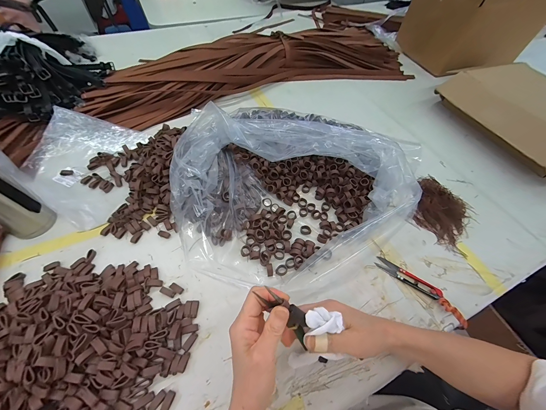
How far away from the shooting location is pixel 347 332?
0.256 metres

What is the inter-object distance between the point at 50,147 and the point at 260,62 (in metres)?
0.555

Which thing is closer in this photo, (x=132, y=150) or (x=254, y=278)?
(x=254, y=278)

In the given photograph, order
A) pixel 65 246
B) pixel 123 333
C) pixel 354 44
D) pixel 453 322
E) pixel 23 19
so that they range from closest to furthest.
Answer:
pixel 123 333
pixel 453 322
pixel 65 246
pixel 354 44
pixel 23 19

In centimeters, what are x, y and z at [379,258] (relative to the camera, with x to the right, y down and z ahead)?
(19.0, 9.6, 41.5)

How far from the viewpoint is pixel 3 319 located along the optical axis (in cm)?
32.6

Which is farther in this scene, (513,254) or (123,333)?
(513,254)

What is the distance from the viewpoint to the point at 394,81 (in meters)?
0.769

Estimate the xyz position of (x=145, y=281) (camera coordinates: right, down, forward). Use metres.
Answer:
(-0.203, 0.122, 0.369)

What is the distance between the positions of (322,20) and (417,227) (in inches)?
40.36

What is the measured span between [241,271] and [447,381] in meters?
0.313

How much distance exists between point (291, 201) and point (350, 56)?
0.564m

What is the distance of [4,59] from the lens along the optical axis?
0.505 m

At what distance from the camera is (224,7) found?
42.19 inches

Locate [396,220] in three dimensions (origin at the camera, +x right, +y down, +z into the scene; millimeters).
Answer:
(221, 28, 414)

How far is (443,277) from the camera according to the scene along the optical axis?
1.315 feet

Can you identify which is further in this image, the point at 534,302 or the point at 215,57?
the point at 534,302

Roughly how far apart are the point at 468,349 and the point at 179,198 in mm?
451

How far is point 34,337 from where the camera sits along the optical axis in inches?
12.11

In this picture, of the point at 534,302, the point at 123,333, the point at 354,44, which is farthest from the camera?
the point at 534,302

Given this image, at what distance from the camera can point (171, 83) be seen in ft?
1.978

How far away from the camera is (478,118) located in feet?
1.974

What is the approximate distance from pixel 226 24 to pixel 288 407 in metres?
1.219
